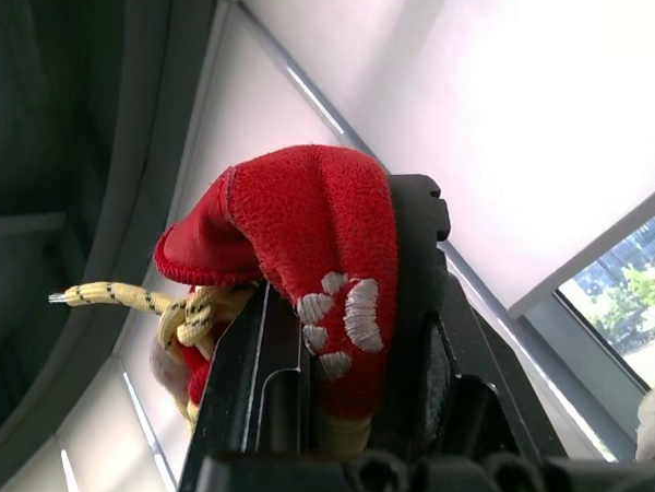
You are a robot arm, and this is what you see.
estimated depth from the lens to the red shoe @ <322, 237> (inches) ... 3
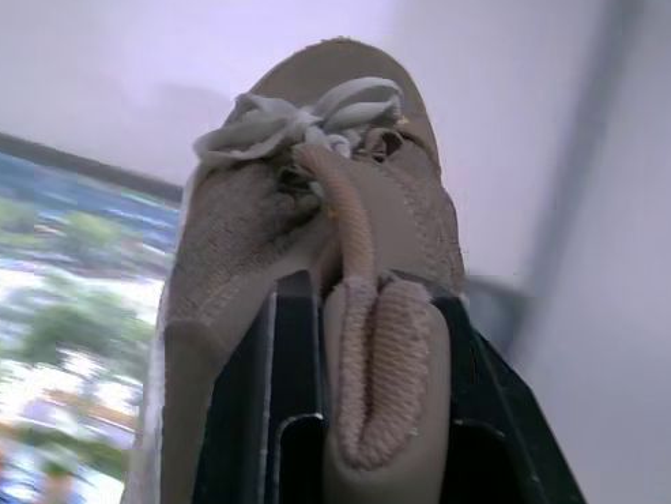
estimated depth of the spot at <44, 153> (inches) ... 32
